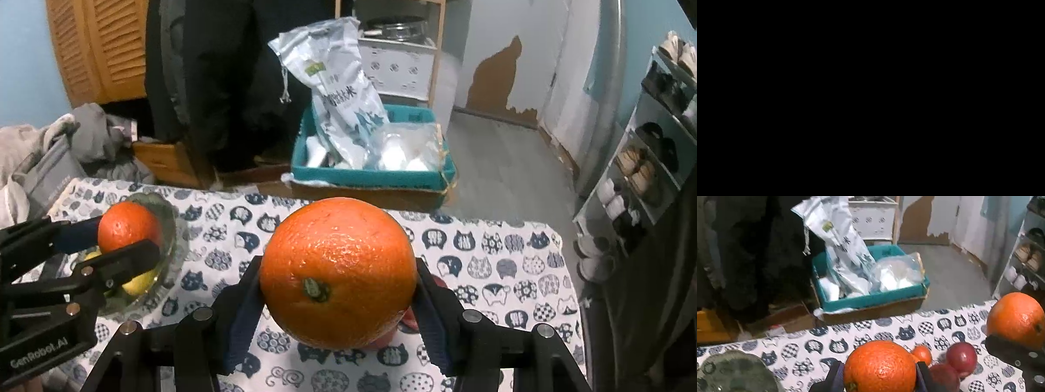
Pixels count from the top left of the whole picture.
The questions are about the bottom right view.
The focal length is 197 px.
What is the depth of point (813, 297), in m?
0.65
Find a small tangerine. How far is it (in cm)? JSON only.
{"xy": [921, 354], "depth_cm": 36.2}
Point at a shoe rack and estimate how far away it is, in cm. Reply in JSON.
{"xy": [1039, 249], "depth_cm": 81.5}
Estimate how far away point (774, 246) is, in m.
0.54
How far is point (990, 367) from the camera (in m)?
0.39
